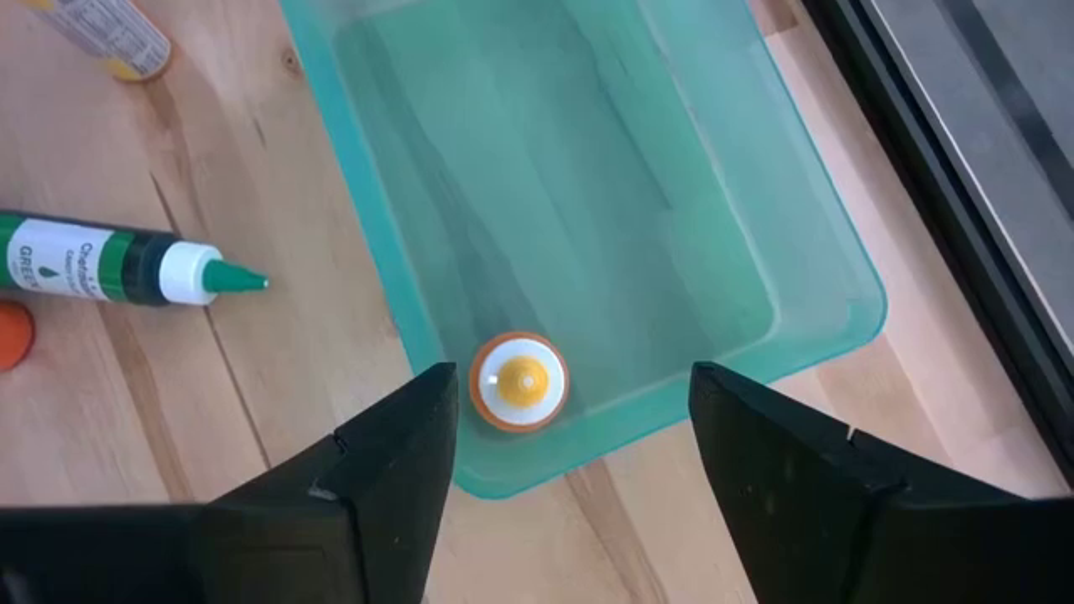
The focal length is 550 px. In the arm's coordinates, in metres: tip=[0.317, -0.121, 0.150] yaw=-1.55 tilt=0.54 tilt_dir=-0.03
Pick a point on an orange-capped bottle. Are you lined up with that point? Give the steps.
Orange-capped bottle: at (517, 383)
Going straight down, the gripper lands at: (564, 398)
Offset right in the picture ≈ -0.014 m
Offset up in the picture ≈ 0.004 m
Picture right, in the arm's axes = (cos(yaw), sin(yaw)) = (cos(-1.55), sin(-1.55)) = (0.021, -1.000)
Picture up, in the arm's axes = (-sin(yaw), cos(yaw)) = (1.000, 0.021)
Move = offset right × picture right + offset up × picture up = -0.014 × (0.021, -1.000) + 0.004 × (1.000, 0.021) = (0.004, 0.014) m
Goal = tip + move = (0.317, -0.121) + (0.004, 0.014) = (0.321, -0.107) m
Distance to move = √(0.004² + 0.014²) = 0.015 m
Lined up (within 0.02 m)? 0.015 < 0.02, so yes
